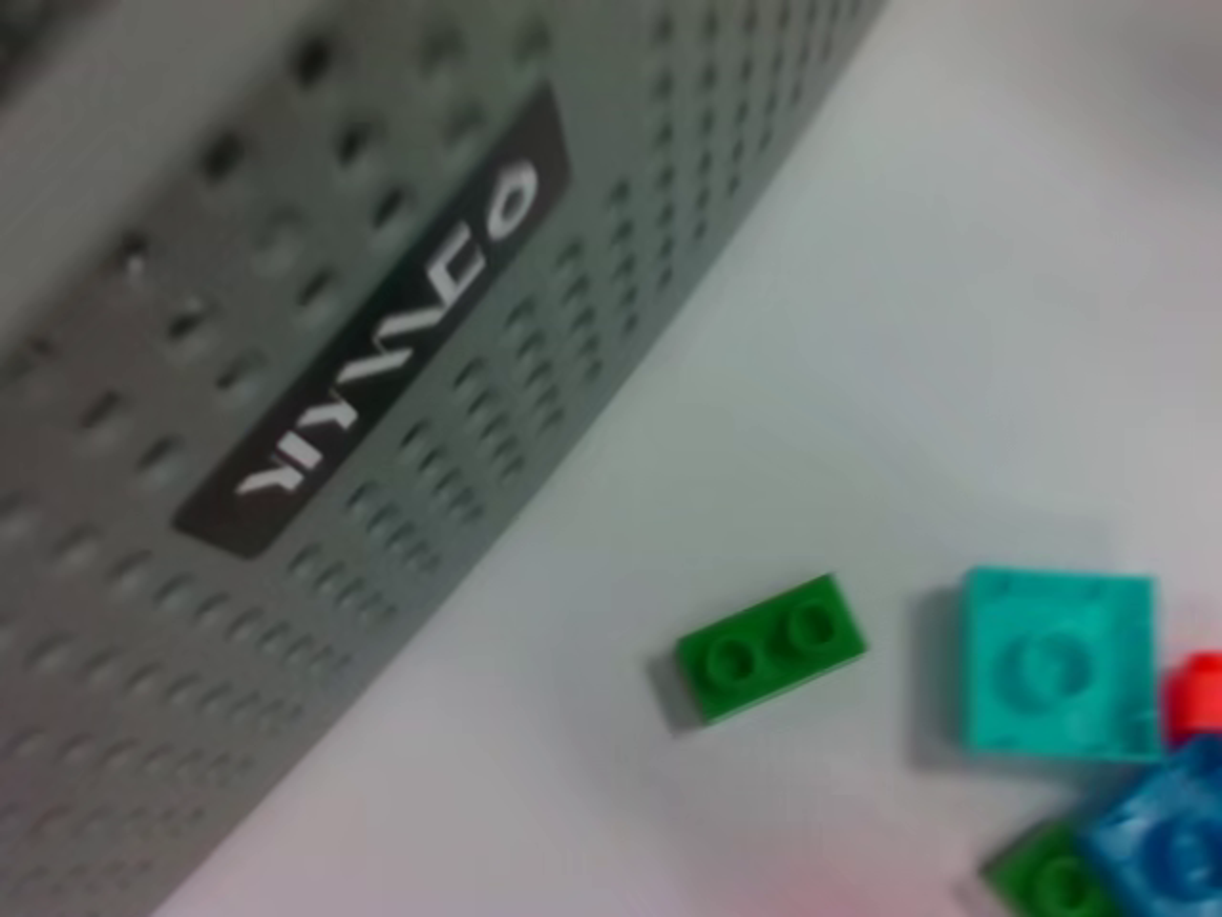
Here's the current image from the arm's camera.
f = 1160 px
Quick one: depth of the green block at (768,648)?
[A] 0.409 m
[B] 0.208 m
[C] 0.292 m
B
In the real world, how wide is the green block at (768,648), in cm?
1.5 cm.
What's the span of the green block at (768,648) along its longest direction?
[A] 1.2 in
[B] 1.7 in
A
